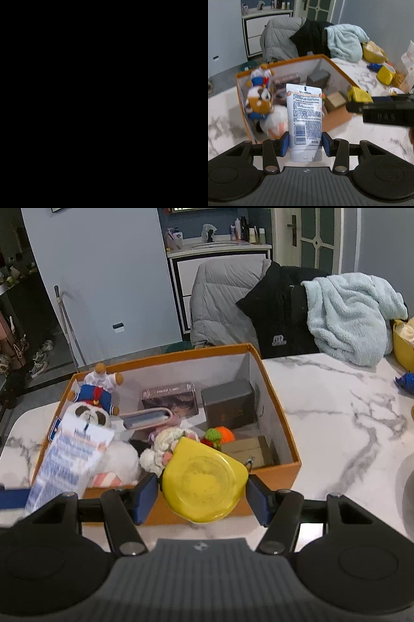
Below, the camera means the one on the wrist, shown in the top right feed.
1. how far away is the spot at column 304, row 148 from the camera in this shot
125 mm
2. Which one is more in the foreground, the orange box located at column 340, row 118 or the spot at column 256, row 59?
The orange box located at column 340, row 118
3. The spot at column 299, row 69 and the spot at column 245, row 30: which one is nearer to the camera?
The spot at column 299, row 69
4. is the camera less than 3000 mm away from the spot at column 250, row 48
Reply YES or NO.
YES
5. Which is farther out, the spot at column 222, row 166 or the spot at column 299, row 142?
The spot at column 299, row 142
